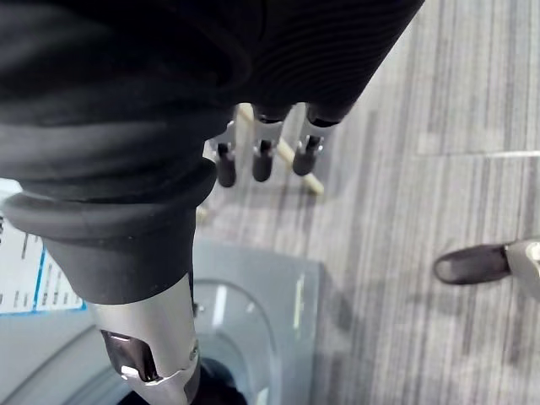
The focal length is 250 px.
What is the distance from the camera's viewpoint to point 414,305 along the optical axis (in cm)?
52.2

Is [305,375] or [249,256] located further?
[305,375]

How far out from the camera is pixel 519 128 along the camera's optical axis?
0.482 meters

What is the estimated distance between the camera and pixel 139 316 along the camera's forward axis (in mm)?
66

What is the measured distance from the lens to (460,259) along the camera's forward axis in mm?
489

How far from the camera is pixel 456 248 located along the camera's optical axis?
1.645 feet

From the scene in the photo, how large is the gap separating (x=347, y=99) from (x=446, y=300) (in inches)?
22.08

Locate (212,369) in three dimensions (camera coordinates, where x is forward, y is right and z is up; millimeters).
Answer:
(296, -59, -183)

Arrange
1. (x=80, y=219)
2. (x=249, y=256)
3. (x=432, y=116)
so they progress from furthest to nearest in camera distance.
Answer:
(x=432, y=116)
(x=249, y=256)
(x=80, y=219)

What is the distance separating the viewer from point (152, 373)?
2.70 inches

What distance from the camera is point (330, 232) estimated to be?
24.83 inches

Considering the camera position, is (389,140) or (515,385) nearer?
(515,385)

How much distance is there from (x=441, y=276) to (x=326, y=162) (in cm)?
35.5

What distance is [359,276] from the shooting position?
58.2cm

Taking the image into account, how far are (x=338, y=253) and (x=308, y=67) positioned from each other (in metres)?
0.586

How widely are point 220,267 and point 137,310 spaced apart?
240mm

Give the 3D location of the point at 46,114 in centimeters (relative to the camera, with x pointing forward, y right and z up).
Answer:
(3.7, -3.1, 1.4)

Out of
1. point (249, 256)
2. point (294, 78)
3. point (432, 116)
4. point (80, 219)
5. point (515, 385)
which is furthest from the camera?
point (432, 116)

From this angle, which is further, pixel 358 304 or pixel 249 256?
pixel 358 304

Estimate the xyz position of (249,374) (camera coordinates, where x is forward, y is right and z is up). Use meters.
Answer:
(0.357, -0.019, -0.227)

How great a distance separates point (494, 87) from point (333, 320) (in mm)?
595

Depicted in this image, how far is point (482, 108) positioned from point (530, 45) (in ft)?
0.491

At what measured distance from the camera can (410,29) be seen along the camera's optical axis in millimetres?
613
